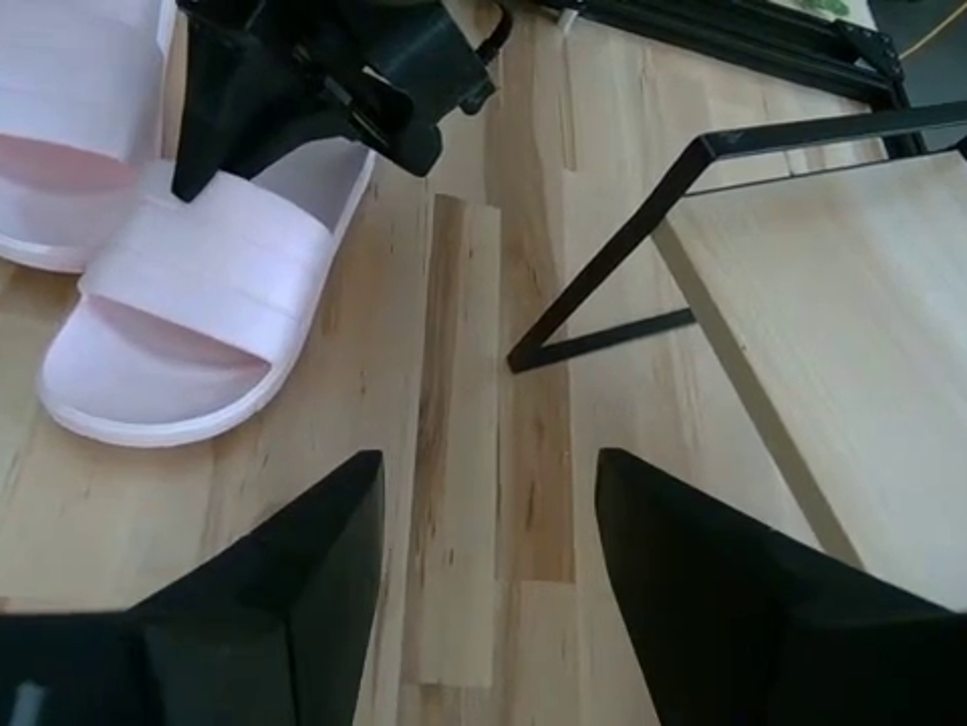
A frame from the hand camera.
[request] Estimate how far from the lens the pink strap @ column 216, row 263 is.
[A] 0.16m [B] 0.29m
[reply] B
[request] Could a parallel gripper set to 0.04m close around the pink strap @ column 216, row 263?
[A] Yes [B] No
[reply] B
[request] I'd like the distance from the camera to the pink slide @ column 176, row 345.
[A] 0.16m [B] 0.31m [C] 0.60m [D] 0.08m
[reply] B
